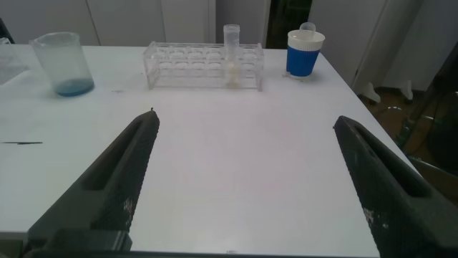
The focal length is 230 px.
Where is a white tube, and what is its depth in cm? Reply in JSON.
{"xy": [232, 53], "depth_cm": 46.7}
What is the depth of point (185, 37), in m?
1.25
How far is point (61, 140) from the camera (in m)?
0.36
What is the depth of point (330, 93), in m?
0.48
